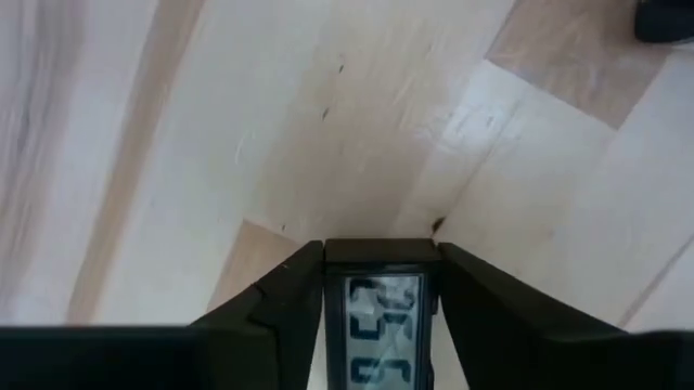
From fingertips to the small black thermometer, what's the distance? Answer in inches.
0.6 in from the fingertips.
